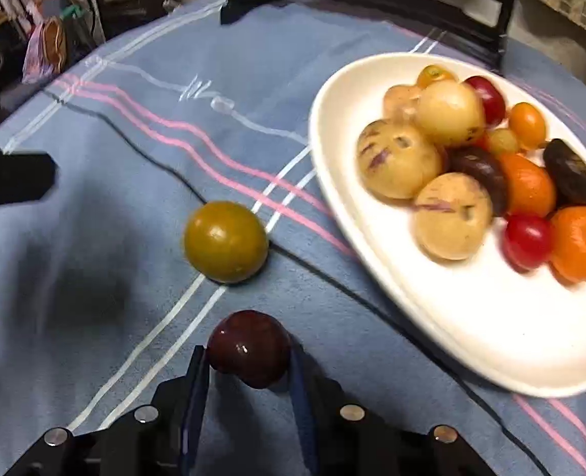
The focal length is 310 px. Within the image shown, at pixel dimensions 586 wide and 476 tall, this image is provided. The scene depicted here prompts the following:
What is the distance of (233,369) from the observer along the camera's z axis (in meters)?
0.102

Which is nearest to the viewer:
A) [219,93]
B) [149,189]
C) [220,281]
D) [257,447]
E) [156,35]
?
[257,447]

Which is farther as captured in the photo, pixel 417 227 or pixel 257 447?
pixel 417 227

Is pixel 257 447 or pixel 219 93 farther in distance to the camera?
pixel 219 93

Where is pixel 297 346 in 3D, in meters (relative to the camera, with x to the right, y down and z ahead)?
(0.002, 0.042, 0.116)

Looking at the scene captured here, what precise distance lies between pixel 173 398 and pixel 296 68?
262mm

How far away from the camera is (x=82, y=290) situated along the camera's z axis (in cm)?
14.5

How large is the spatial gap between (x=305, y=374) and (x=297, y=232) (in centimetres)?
8.0

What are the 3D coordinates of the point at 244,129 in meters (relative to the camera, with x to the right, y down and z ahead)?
(-0.032, -0.076, 0.206)

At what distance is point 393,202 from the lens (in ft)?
0.531

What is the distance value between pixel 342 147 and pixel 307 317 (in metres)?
0.094

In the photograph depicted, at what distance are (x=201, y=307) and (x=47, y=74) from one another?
2.013m

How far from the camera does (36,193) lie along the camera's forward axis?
8.2cm

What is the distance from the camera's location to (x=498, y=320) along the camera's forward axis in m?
0.130

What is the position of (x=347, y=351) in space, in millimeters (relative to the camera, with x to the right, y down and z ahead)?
(25, 49, 130)

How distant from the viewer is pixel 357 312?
0.456 ft

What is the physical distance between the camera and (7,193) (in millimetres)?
71

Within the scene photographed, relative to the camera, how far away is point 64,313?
0.137 m

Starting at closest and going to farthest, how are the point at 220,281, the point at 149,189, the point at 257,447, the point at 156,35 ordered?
the point at 257,447 → the point at 220,281 → the point at 149,189 → the point at 156,35

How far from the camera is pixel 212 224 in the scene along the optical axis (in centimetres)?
13.1

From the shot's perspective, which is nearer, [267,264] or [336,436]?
[336,436]

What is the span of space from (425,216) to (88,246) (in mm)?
185

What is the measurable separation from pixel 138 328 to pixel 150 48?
1.094ft
